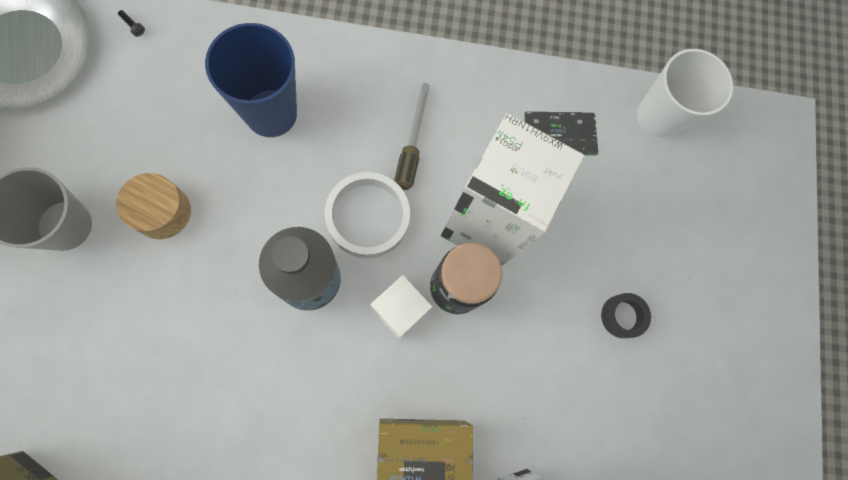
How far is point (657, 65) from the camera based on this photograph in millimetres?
1509

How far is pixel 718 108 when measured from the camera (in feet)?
2.01

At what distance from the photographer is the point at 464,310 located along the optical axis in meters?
0.58

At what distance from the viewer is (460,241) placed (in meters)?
0.63

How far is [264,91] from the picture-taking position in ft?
2.18

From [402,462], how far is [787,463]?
422 millimetres

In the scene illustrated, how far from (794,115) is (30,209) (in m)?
0.88

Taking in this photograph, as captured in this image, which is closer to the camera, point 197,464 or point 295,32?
point 197,464

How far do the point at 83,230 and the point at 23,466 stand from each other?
0.23 m

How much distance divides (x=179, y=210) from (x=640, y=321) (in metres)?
0.50

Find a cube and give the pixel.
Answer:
[400,306]

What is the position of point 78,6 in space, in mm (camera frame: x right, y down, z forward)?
(-388, -262, 657)

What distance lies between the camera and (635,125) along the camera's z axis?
0.70 meters

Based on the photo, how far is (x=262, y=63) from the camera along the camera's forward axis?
61.8 cm

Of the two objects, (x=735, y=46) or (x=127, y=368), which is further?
(x=735, y=46)

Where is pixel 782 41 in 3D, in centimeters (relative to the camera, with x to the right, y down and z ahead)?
(95.4, -52.8, 155.6)

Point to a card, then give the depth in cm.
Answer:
(568, 128), 69.1 cm

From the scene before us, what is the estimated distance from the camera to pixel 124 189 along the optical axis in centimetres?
59.3

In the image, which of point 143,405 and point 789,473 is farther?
point 789,473
